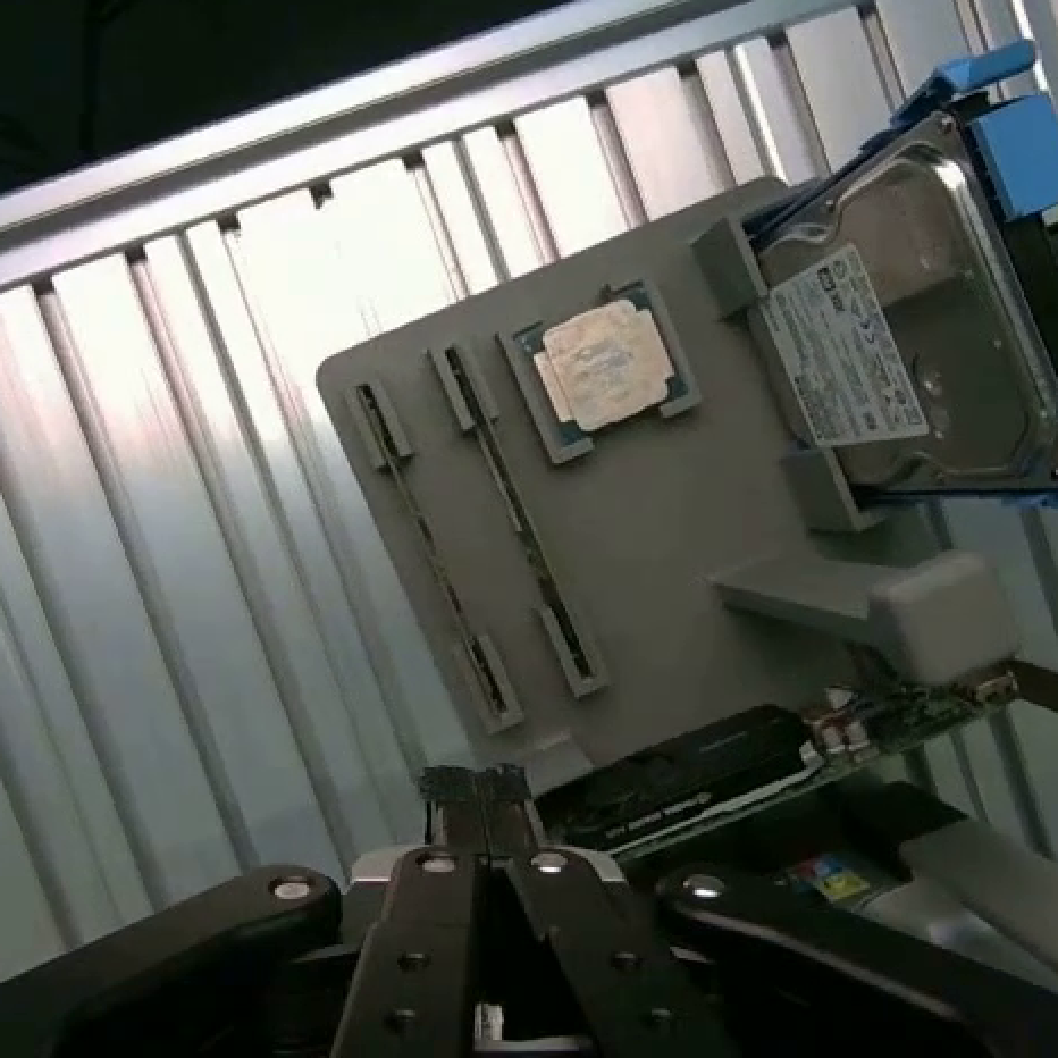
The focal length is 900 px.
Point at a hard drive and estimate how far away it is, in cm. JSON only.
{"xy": [936, 343], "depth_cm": 24.6}
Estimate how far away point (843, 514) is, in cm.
33.0
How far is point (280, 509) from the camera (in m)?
0.366
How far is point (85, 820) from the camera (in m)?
0.366
